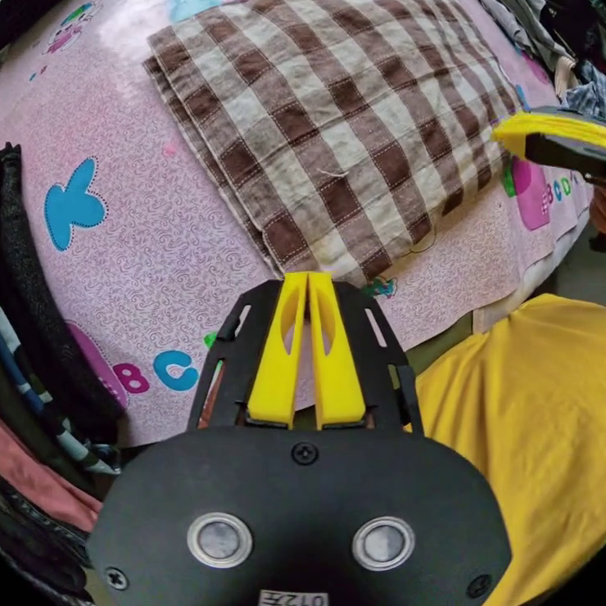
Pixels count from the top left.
Query: Determine whether the point at (x=137, y=285) is positioned at a distance of less than 8.1 cm from the camera.
Options: No | Yes
Result: No
Query: Determine whether the point at (x=428, y=459) is positioned at a distance of less than 2 cm from the camera.
Options: No | Yes
Result: No
Query: Determine whether the point at (x=463, y=279) is positioned at a distance of less than 60 cm from the camera.
Options: No | Yes
Result: Yes
Query: Determine whether the point at (x=428, y=263) is positioned at a distance of less than 61 cm from the camera.
Options: Yes | No
Result: Yes
Query: Determine whether the point at (x=327, y=439) is positioned at a distance of less than 2 cm from the camera.
Options: Yes | No
Result: No
Query: Determine whether the point at (x=420, y=158) is positioned at a distance of less than 8.4 cm from the camera.
Options: Yes | No
Result: No
Query: How far away from the viewer does the point at (x=260, y=112) sit?
Options: 72.8 cm | 159.8 cm | 15.1 cm | 33.2 cm
Result: 15.1 cm
